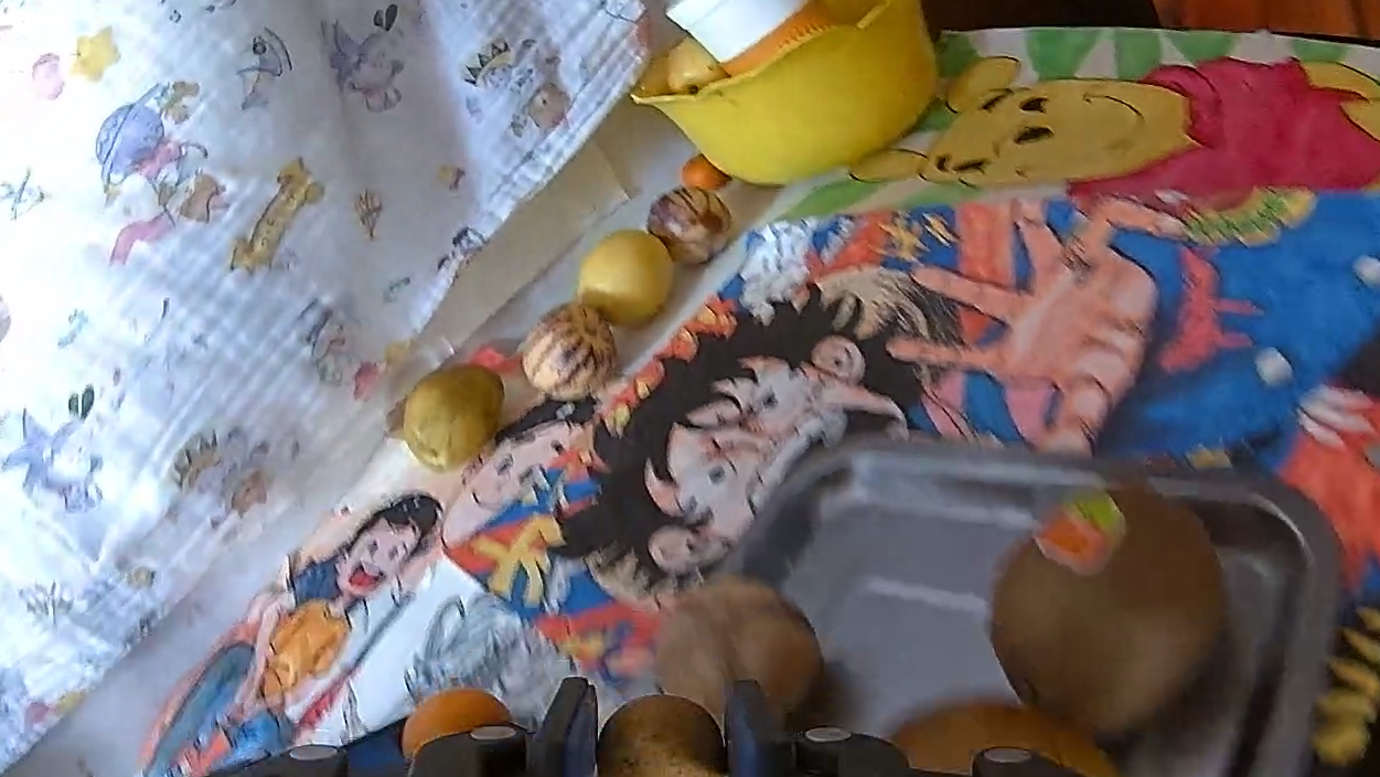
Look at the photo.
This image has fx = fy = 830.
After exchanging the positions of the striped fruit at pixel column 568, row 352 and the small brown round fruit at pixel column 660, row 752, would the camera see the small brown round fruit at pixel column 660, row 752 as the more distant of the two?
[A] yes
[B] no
A
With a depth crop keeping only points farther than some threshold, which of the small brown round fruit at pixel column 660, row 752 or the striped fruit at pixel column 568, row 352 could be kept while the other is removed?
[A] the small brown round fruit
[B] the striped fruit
B
